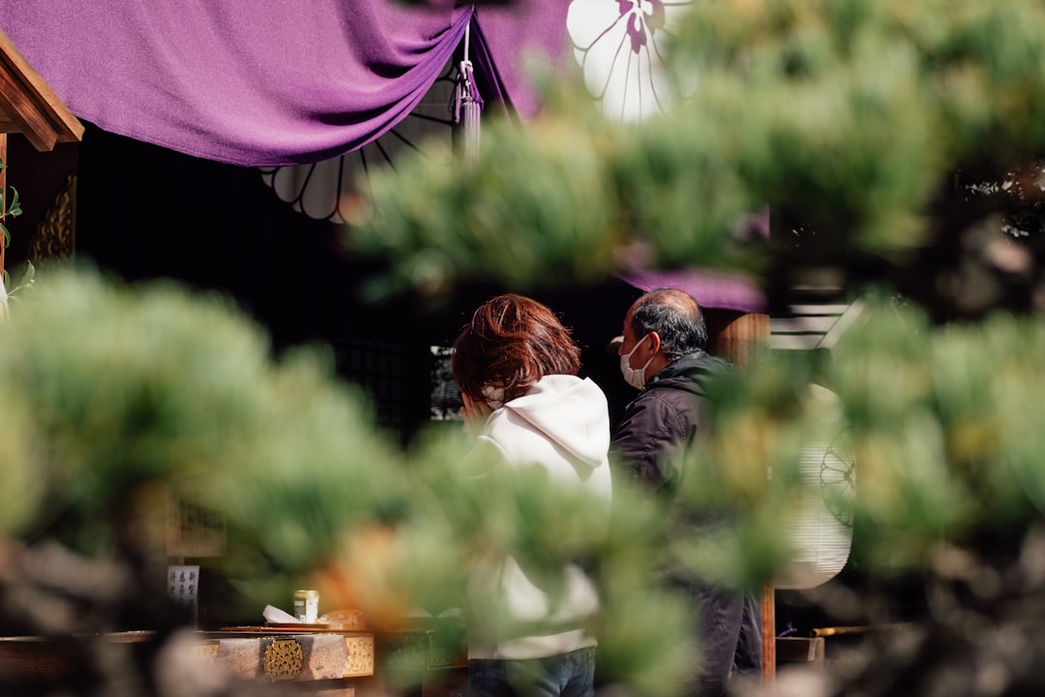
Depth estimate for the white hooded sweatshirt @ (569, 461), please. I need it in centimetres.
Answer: 428.1 centimetres.
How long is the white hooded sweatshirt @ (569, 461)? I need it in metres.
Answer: 0.562 metres.
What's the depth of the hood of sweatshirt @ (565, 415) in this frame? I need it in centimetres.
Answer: 425.9 centimetres.
